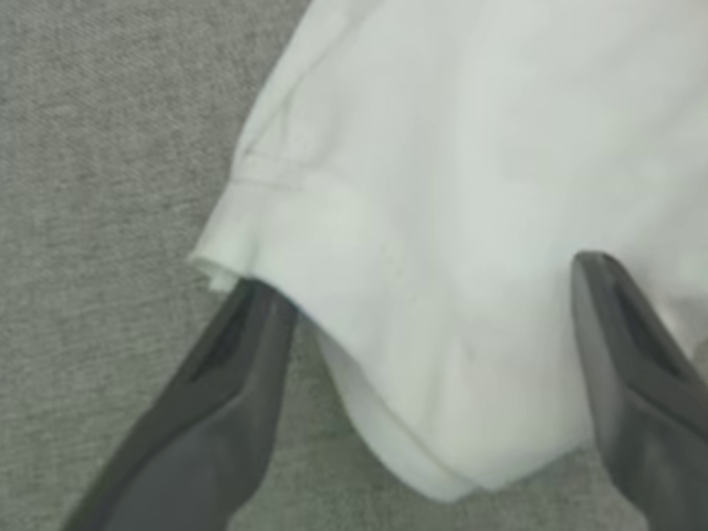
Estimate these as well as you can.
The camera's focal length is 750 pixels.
<question>The spot at x=8, y=363 — depth? (in metres) A rough figure will do.</question>
<answer>0.13 metres</answer>
<question>Next, the distance between the spot at x=555, y=299 and the spot at x=699, y=521. (in metres) A rough figure will do.</question>
<answer>0.05 metres</answer>
<question>What's the distance to the spot at x=699, y=521 from the camera position? (in metres) A rough figure will do.</question>
<answer>0.07 metres</answer>
